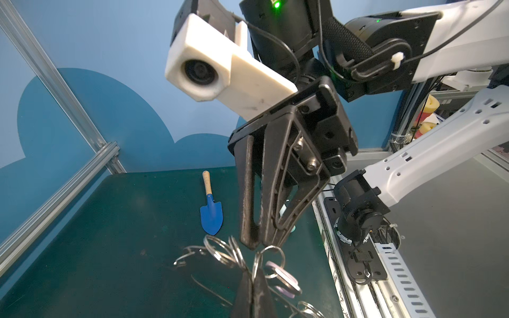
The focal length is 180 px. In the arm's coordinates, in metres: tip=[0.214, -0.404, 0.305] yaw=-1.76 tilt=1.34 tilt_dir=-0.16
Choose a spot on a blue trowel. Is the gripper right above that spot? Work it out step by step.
Blue trowel: at (211, 215)
Going straight down, the gripper lands: below the picture
Offset right in the picture ~ -0.128 m
Offset up in the picture ~ 0.271 m
Picture right, in the arm's axes = (cos(yaw), sin(yaw)) = (cos(-1.76), sin(-1.76)) = (-0.188, -0.982)
Picture up, in the arm's axes = (-sin(yaw), cos(yaw)) = (0.982, -0.188)
Move = offset right * picture right + offset up * picture up = -0.128 * (-0.188, -0.982) + 0.271 * (0.982, -0.188) = (0.290, 0.075) m
New position = tip + move = (0.214, -0.404) + (0.290, 0.075) = (0.504, -0.329) m
Length of the move = sqrt(0.290**2 + 0.075**2) = 0.300 m
Lined up (within 0.02 m)? 0.300 >= 0.02, so no
